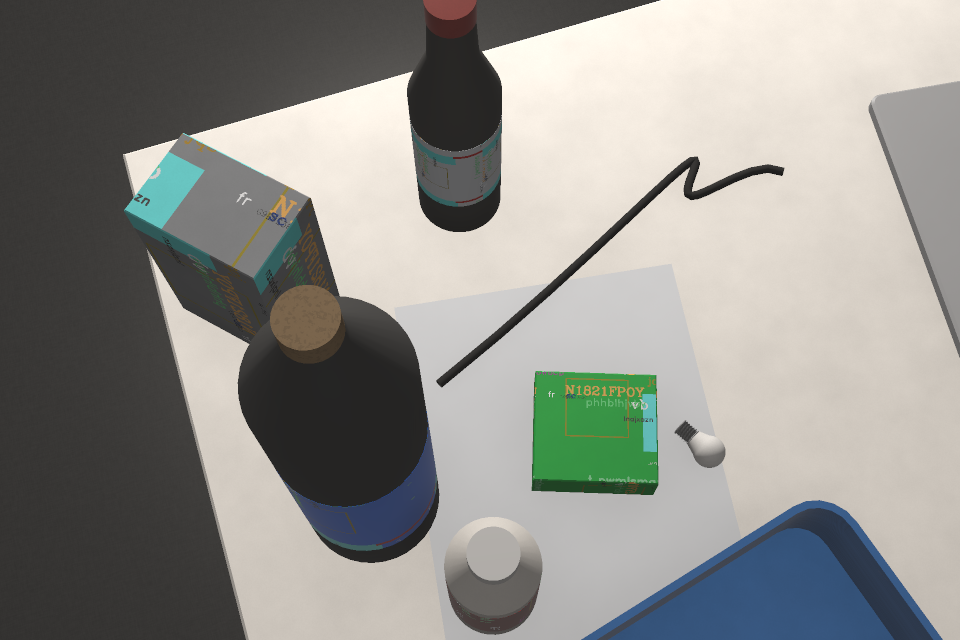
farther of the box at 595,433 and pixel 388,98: pixel 388,98
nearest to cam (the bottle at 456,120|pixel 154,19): the bottle at 456,120
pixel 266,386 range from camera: 0.54 m
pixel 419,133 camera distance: 0.76 m
